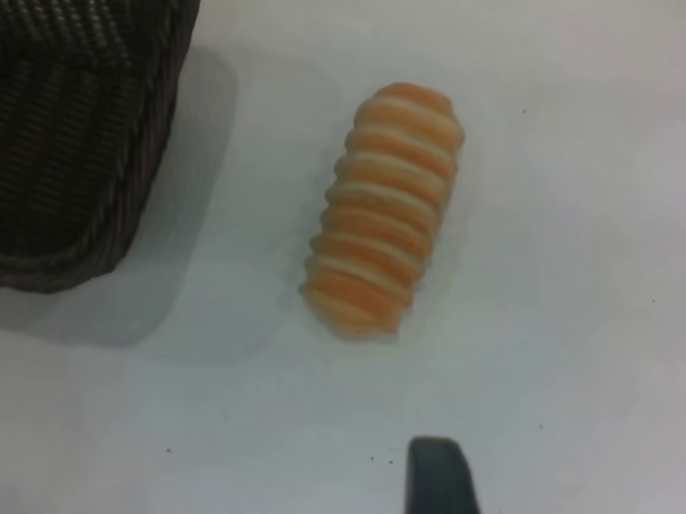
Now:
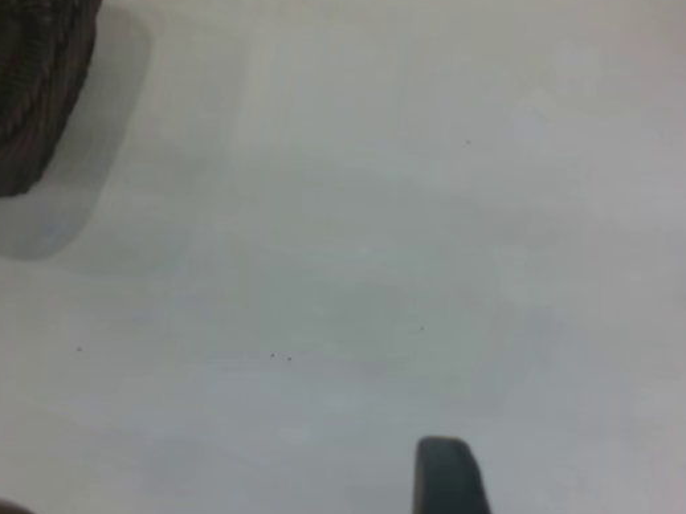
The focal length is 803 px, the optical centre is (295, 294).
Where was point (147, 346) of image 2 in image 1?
[239, 443]
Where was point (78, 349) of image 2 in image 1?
[169, 446]
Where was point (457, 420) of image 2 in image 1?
out of view
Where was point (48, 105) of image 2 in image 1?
[125, 204]
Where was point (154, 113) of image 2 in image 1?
[240, 171]
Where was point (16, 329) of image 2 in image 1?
[107, 424]
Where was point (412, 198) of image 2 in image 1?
[528, 262]
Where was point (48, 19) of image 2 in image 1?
[126, 70]
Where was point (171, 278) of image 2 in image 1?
[262, 365]
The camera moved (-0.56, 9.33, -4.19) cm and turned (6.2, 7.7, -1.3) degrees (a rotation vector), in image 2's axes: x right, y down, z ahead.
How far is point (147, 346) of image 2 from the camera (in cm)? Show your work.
Match in image 1: (239, 443)
Lens distortion: small
Corrected for the turn = (239, 443) rotated by (-6.2, -7.7, 1.3) degrees = (121, 536)
Disparity in y = 536 - 346 = 190 px
Pixels from centre = 536 - 294 = 242 px
Depth = (focal length * move down - pixels from centre * move ahead) / disparity = (803 * 9.33 - 242 * (-4.19)) / 190 = (7491.99 - (-1013.98)) / 190 = 8505.97 / 190 = 44.8 cm
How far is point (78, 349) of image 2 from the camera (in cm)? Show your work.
Match in image 1: (169, 446)
Lens distortion: small
Corrected for the turn = (169, 446) rotated by (-6.2, -7.7, 1.3) degrees = (45, 540)
Disparity in y = 540 - 349 = 191 px
Pixels from centre = 540 - 294 = 246 px
Depth = (focal length * move down - pixels from centre * move ahead) / disparity = (803 * 9.33 - 246 * (-4.19)) / 191 = (7491.99 - (-1030.74)) / 191 = 8522.73 / 191 = 44.6 cm
